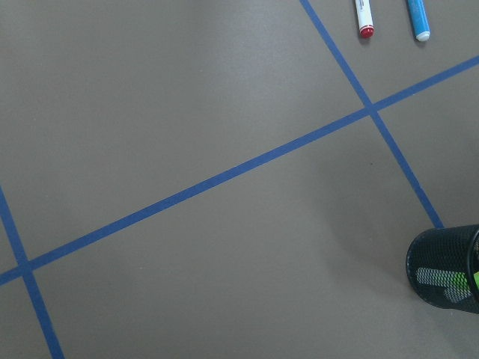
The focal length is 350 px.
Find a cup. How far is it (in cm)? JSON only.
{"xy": [445, 265], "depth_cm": 30.7}
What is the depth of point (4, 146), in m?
0.36
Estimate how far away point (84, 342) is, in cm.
32.9
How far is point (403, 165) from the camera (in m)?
0.39
